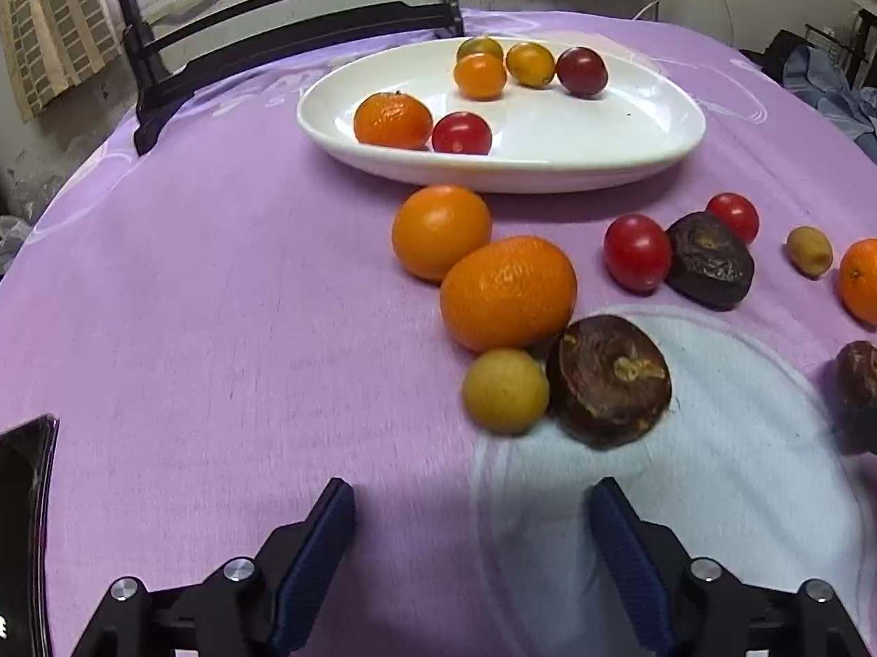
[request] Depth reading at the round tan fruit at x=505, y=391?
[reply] Approximately 11.7cm.
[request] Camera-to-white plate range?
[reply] 21.8cm or so.
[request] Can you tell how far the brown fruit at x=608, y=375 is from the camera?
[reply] Somewhere near 12.0cm.
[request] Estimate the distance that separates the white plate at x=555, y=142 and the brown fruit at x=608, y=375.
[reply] Straight line: 17.0cm.
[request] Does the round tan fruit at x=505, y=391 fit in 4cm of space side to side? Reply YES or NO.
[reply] YES
